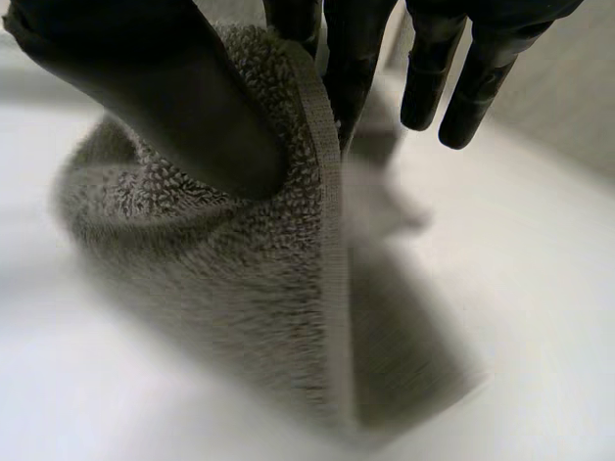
What's the range from the camera to the spot at pixel (x=64, y=376) (cm)? Tell me briefly.
The depth of the spot at pixel (x=64, y=376) is 17.1 centimeters.
what's the real distance the spot at pixel (x=505, y=434) to the spot at pixel (x=469, y=446)
(in cm) Answer in a sentence.
In the real scene, the spot at pixel (x=505, y=434) and the spot at pixel (x=469, y=446) are separated by 2.6 centimeters, point to point.
Could you estimate how far the spot at pixel (x=81, y=331) is from the camera (cm)? Answer in a sentence.
From the lens, the spot at pixel (x=81, y=331) is about 18.7 centimeters away.
Range to the spot at pixel (x=469, y=446) (cm)? Answer in a sentence.
The camera is separated from the spot at pixel (x=469, y=446) by 19.1 centimeters.
please estimate depth for the spot at pixel (x=502, y=437)
(in cm) Answer in a sentence.
Looking through the camera, the spot at pixel (x=502, y=437) is about 19.9 centimeters away.
